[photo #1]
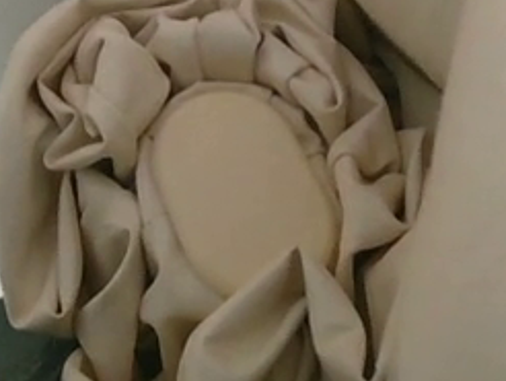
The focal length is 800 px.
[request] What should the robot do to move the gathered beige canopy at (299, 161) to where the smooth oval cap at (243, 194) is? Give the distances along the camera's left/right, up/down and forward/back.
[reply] 0.006 metres left, then 0.003 metres down, then 0.002 metres back
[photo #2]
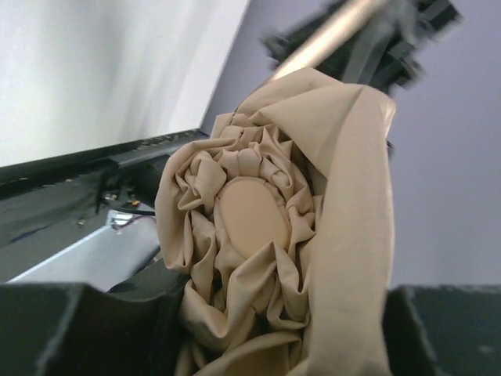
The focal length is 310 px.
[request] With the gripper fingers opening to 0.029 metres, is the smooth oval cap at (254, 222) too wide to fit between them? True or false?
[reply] false
